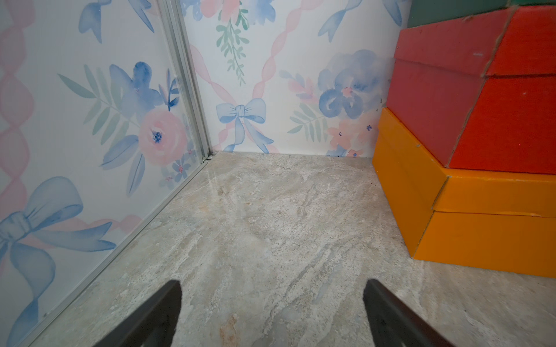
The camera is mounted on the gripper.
To be in line with the bottom orange shoebox, the fingertips should slide 205 mm right.
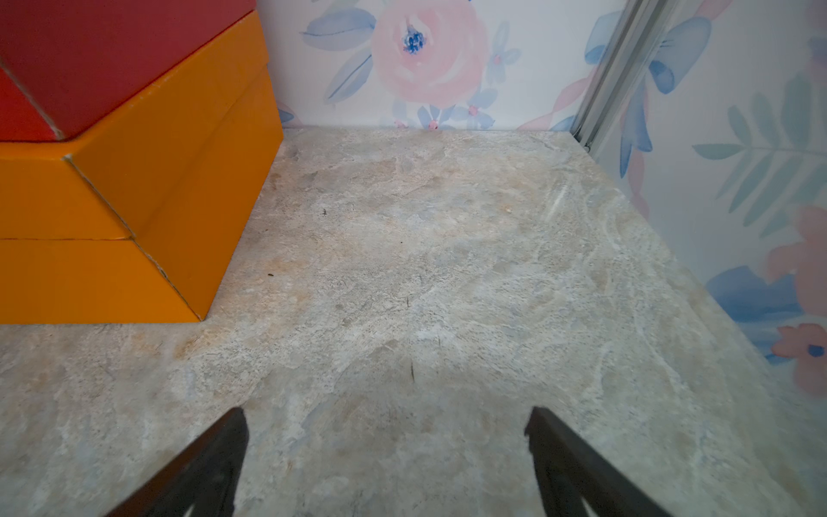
To be in line with the orange box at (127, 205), the fingertips should slide 127 mm left.
